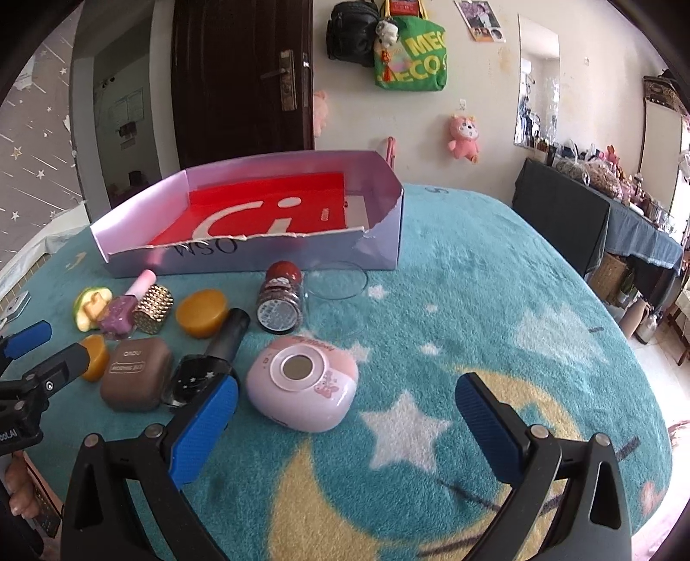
> Which of the cardboard tray located at <380, 246> or the pink compact located at <302, 382> is the shorter distance from the camera?
The pink compact is the nearer one.
> How much is the distance from the cardboard tray located at <380, 246> to the pink compact located at <302, 382>?
Around 125 millimeters, point to point.
> dist the surface at <484, 187> to the surface at <163, 132>?
I'd say 1865 millimeters.
